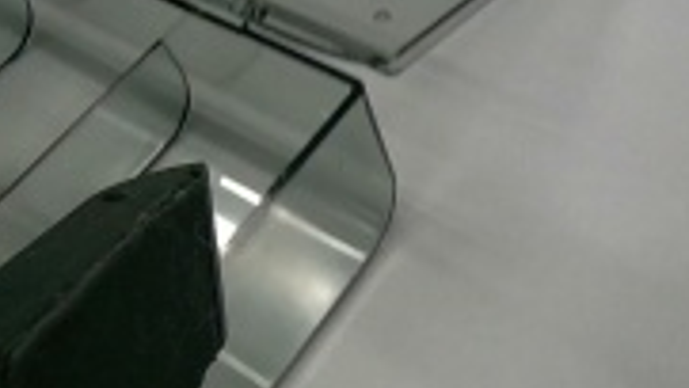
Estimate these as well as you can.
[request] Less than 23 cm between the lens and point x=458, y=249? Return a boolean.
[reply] True
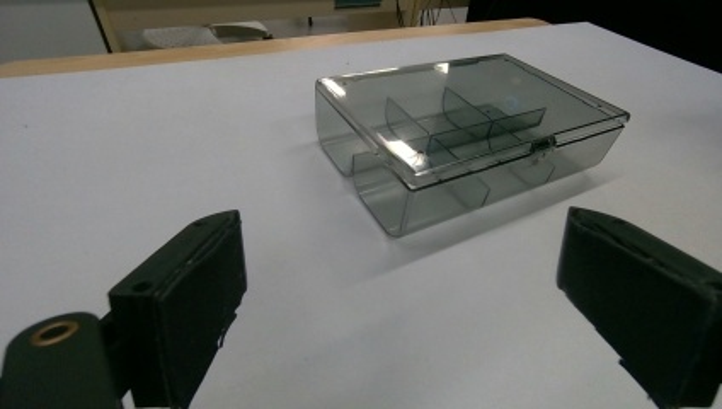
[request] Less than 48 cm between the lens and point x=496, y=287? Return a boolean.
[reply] True
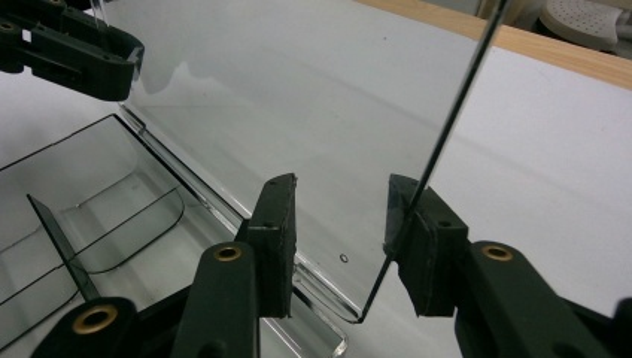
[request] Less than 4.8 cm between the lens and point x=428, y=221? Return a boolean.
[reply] False
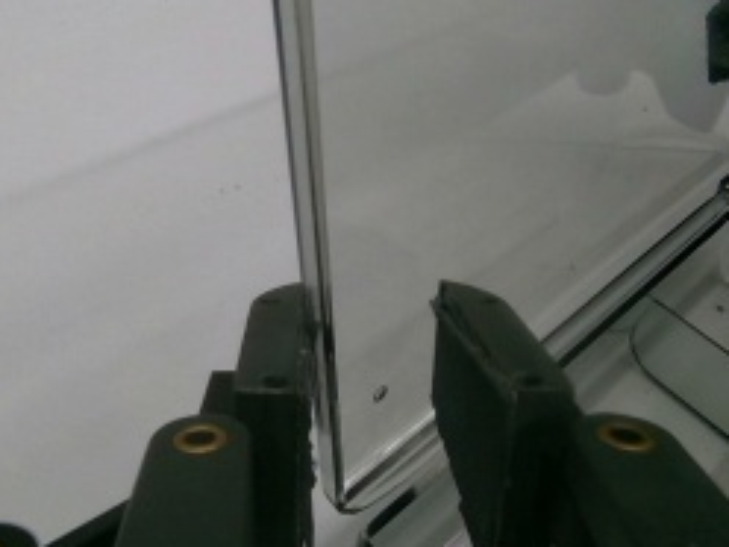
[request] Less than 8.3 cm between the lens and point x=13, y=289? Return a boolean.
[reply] False
